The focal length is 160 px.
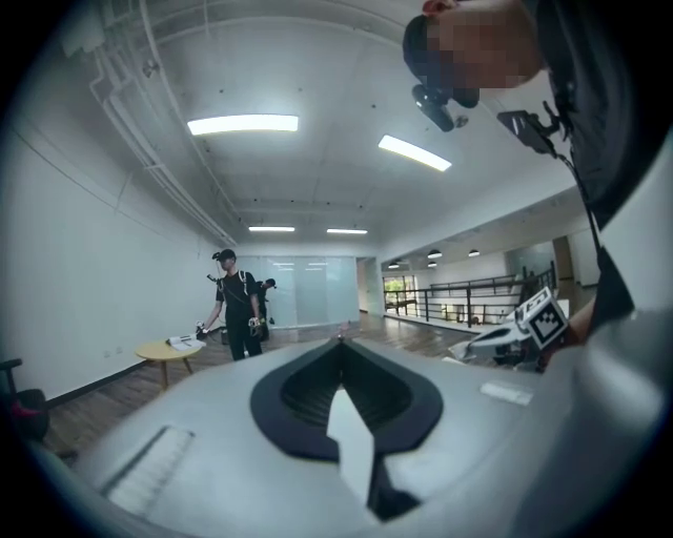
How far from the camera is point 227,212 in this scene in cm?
349.1

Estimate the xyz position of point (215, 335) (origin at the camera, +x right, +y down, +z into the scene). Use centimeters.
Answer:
(-296.9, 168.5, 309.9)

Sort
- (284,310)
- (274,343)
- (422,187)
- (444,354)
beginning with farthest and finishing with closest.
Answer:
(284,310)
(422,187)
(274,343)
(444,354)

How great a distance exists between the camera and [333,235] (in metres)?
5.345

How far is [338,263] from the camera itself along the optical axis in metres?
5.206

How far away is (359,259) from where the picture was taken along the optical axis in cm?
564.8

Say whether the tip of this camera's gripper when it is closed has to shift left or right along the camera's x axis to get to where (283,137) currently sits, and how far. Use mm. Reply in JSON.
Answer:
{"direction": "left", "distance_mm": 903}

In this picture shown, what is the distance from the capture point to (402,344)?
2.653 m

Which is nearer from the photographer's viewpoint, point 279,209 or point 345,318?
point 279,209

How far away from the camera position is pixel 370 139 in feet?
7.427

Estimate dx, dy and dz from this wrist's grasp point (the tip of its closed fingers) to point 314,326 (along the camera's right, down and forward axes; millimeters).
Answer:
(-718, 1751, 4438)

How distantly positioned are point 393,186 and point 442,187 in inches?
45.19

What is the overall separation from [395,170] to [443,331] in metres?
3.594

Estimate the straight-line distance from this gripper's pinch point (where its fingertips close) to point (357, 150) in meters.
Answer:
3.252

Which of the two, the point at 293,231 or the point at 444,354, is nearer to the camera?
the point at 444,354

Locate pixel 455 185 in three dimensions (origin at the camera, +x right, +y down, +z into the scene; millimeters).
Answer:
(2470, -1701, 2731)

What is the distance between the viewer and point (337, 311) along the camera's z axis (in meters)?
4.899

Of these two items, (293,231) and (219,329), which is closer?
(219,329)

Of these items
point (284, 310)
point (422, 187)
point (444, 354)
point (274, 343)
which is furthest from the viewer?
point (284, 310)

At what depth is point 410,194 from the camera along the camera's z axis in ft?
12.967

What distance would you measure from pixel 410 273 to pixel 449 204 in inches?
98.86

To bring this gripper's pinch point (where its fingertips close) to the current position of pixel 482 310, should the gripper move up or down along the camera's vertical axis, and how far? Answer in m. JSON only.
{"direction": "down", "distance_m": 0.969}

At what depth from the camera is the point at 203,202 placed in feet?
9.115

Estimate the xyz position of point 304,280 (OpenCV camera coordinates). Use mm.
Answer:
(-1051, 438, 4801)

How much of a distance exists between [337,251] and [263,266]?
237.2cm

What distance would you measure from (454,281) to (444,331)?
6.623ft

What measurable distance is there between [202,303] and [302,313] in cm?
266.0
